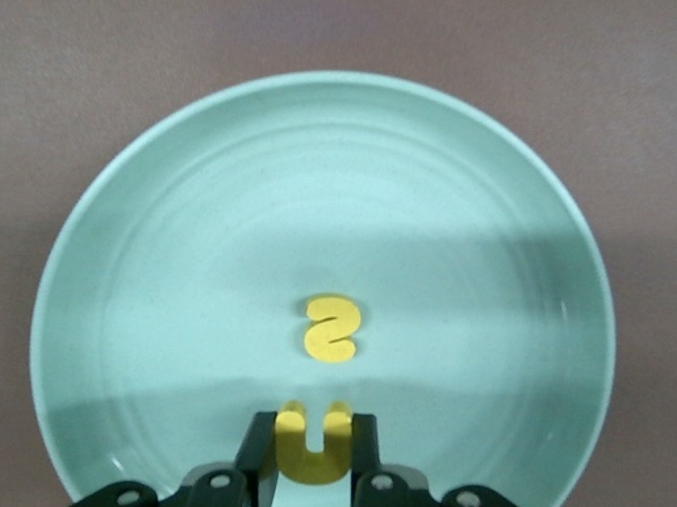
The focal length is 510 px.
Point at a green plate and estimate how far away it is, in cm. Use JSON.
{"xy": [287, 189], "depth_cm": 18.1}
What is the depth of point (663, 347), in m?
0.209
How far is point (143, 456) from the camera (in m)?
0.189
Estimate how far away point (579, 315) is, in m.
0.183
